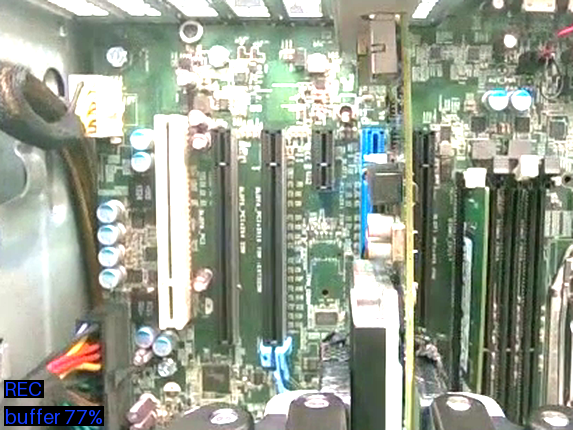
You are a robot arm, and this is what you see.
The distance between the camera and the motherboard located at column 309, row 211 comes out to 23.3cm.
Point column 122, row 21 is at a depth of 22.6cm.
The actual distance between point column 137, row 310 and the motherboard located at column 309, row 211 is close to 8.3cm.
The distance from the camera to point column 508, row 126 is 21.9cm.
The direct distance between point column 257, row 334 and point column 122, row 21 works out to 14.1cm.
